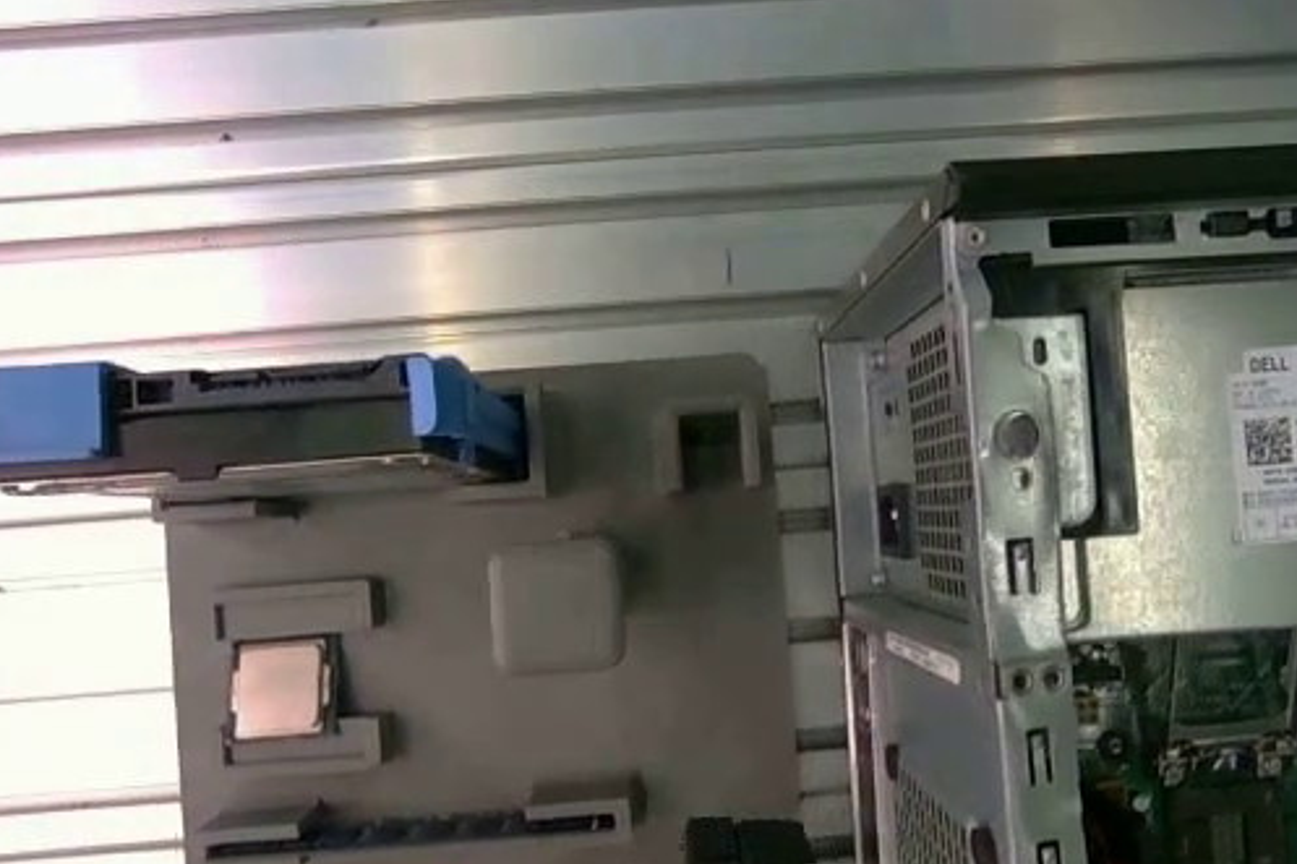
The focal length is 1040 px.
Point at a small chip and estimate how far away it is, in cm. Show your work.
Location: (280, 679)
Opposite edges: (233, 690), (330, 690)
Size in pixels = 330 − 233 = 97 px
Physical size ≈ 3.3 cm
Depth = focal length × physical size / size in pixels = 1040 × 3.3 / 97 = 35.4 cm
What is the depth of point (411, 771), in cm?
36.4
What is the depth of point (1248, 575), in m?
0.222
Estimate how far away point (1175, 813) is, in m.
0.359
